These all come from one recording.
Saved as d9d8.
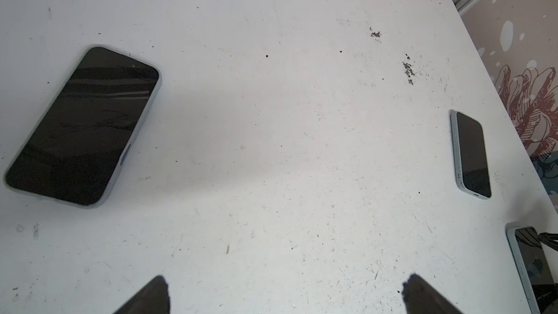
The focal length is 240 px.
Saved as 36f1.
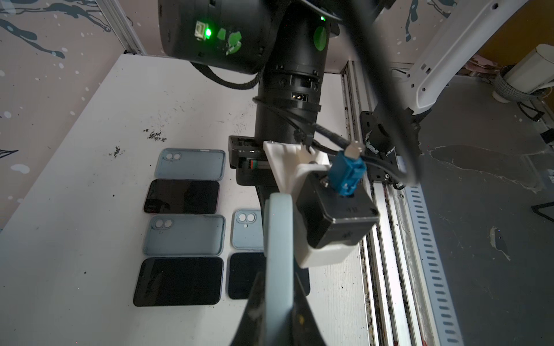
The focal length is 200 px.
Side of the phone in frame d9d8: left.
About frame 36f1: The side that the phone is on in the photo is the left.
